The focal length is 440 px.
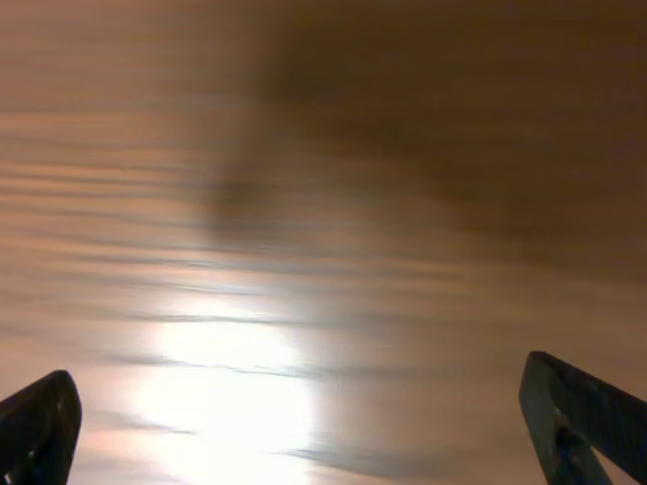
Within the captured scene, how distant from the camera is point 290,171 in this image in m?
0.127

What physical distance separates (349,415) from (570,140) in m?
0.104

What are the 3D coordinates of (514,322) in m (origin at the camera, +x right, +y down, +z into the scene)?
(0.057, 0.024, 0.135)

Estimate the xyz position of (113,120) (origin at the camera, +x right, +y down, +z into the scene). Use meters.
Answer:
(-0.062, -0.036, 0.125)

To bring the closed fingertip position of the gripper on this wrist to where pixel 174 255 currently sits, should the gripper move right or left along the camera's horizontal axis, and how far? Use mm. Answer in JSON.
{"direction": "left", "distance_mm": 39}

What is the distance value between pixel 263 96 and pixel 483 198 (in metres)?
0.069

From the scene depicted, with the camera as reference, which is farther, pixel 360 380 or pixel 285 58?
pixel 360 380

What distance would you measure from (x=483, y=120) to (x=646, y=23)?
0.045m

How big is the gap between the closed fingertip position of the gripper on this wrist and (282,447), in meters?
0.064

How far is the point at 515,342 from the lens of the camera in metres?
0.137

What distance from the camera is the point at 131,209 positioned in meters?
0.130

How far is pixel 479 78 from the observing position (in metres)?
0.120

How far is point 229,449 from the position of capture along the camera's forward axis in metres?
0.148

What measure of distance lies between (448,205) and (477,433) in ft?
0.244

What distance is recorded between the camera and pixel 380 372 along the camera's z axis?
14.0 centimetres

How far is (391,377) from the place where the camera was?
0.140 m

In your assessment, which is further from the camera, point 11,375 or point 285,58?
point 11,375

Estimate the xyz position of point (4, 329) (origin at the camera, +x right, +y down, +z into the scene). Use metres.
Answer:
(-0.109, 0.030, 0.140)

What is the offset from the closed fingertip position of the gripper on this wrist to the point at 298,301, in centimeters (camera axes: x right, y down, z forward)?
(0.0, -1.6, 4.1)

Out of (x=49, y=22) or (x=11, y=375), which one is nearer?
(x=49, y=22)

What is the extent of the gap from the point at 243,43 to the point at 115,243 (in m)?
0.072

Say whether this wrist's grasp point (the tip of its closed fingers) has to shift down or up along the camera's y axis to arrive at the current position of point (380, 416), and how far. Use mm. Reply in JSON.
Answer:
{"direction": "down", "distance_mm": 22}

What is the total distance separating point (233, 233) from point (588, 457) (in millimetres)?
99

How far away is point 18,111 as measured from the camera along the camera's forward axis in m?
0.124

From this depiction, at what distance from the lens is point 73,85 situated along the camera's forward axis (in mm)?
122
